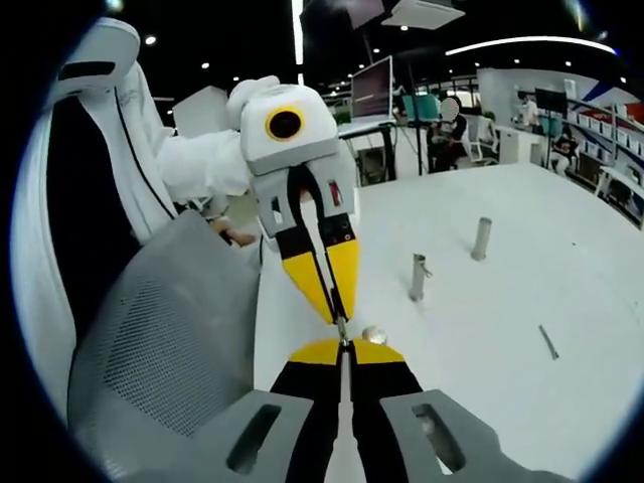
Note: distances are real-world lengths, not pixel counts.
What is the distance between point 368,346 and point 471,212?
40.9 cm

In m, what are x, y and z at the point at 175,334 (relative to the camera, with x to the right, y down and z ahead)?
(-0.170, 0.095, 0.166)

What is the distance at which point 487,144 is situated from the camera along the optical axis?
2.31 metres

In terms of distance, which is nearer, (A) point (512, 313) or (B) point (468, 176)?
(A) point (512, 313)

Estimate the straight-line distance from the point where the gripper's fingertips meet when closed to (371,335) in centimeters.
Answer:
3.5

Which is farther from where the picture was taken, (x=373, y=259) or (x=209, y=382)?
(x=373, y=259)

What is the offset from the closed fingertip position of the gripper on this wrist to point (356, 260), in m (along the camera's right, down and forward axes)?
(0.010, -0.053, 0.005)

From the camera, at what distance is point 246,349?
0.24 meters

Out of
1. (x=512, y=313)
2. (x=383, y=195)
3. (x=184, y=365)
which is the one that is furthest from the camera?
(x=383, y=195)

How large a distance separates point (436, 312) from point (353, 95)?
37.25 inches

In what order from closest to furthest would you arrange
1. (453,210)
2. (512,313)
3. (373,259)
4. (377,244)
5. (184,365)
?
(184,365) < (512,313) < (373,259) < (377,244) < (453,210)

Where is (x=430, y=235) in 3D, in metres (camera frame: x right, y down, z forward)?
(0.166, -0.017, 0.346)

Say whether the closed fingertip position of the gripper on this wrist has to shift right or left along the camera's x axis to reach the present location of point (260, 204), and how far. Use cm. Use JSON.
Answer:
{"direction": "left", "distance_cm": 6.1}

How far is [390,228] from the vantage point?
1.274 ft

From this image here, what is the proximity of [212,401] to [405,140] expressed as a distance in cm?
233.2

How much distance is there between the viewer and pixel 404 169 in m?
2.10

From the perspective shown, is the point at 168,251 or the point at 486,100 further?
the point at 486,100

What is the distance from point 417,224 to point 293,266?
319mm

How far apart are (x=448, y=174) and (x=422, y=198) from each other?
22.6 cm

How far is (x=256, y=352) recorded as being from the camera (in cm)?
22.0

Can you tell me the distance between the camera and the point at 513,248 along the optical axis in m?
0.27

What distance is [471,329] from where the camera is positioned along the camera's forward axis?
18.7 cm

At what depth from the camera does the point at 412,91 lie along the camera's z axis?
1405 millimetres

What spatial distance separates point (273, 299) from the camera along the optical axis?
29.4 cm

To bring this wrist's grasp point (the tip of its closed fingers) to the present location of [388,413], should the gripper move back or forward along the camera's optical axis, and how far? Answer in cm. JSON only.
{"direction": "back", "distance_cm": 8.0}

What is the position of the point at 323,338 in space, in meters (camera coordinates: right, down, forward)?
(-0.013, 0.106, 0.226)

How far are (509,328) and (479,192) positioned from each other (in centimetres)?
40.8
